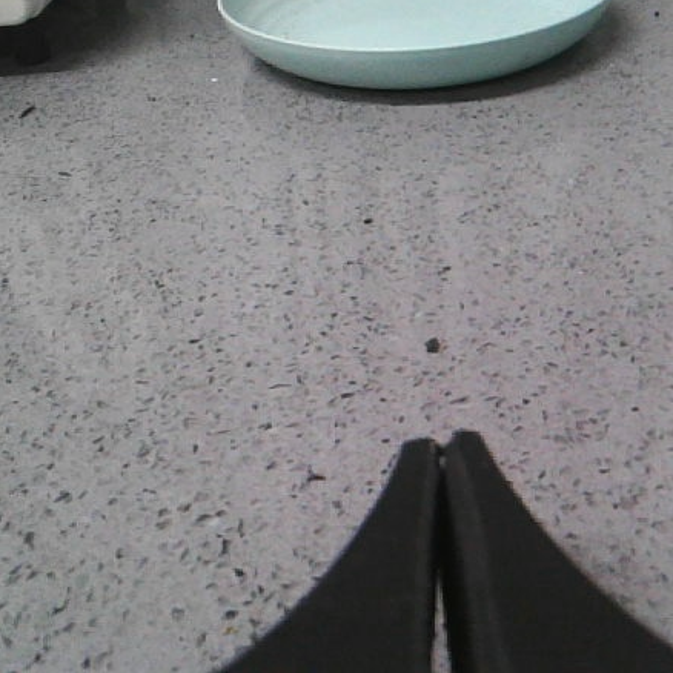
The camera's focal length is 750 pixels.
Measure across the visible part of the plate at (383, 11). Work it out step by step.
Actual size ≈ 18.4 cm
Edges: (222, 12), (601, 12)
Size in the image = 601 − 222 = 379 px
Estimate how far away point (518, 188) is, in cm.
26.9
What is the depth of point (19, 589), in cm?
15.1
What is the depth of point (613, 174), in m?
0.274
